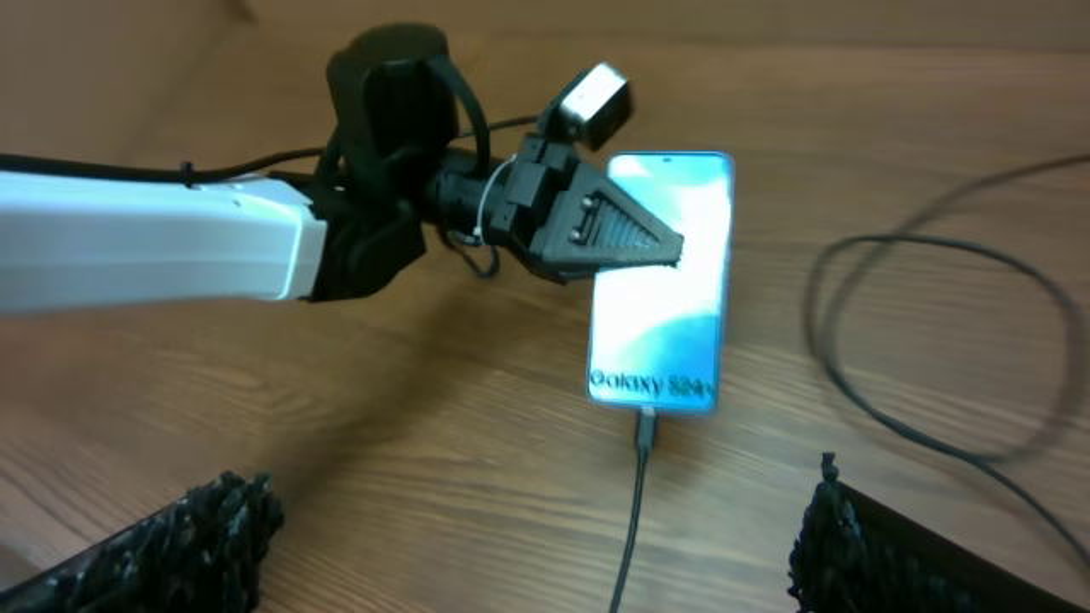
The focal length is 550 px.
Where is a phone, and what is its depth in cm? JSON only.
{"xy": [659, 303], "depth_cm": 32.0}
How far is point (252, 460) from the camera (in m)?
0.54
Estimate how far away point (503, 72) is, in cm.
71.3
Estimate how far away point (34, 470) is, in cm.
59.4
